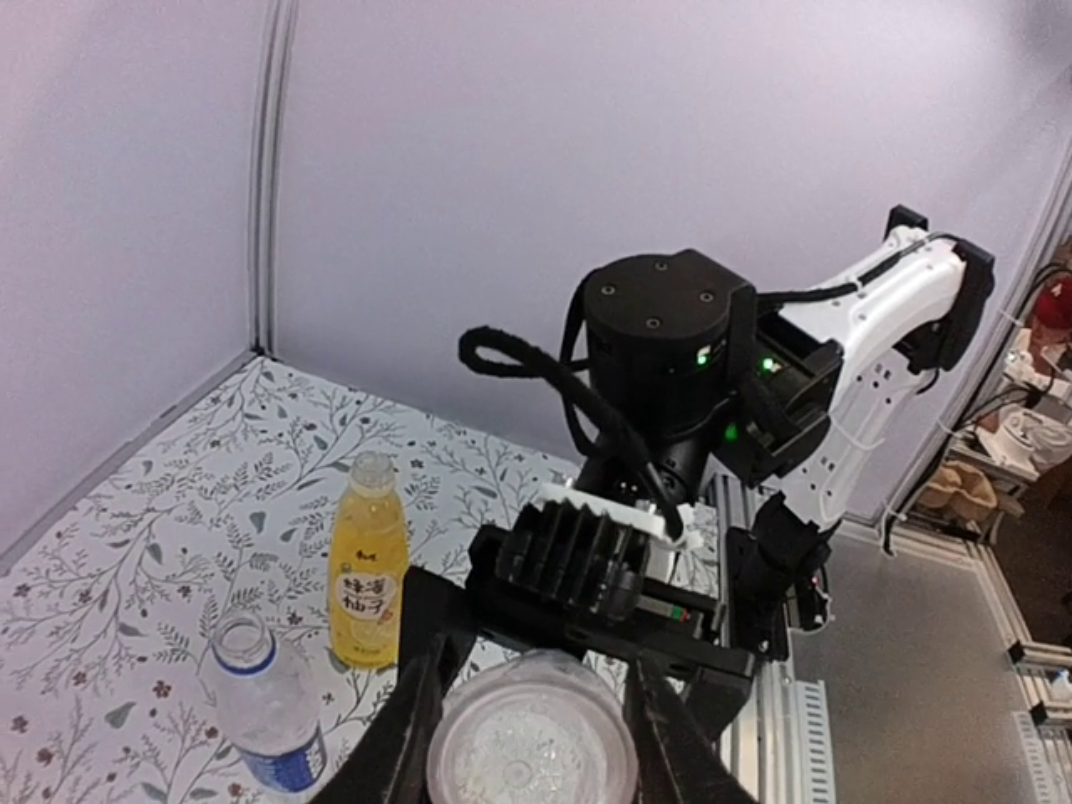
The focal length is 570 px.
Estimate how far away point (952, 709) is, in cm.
49.2
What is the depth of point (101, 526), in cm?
47.7
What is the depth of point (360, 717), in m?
0.408
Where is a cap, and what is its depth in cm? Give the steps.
Pixel: (374, 469)
Endpoints: (350, 473), (392, 473)
Size in the image = 392 - 350 = 42 px
True size ~ 2.8 cm
Distance from the camera = focal length * true size / size in the image = 570 * 2.8 / 42 = 38.0 cm
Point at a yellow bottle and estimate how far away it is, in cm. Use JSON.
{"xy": [371, 548], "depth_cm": 37.2}
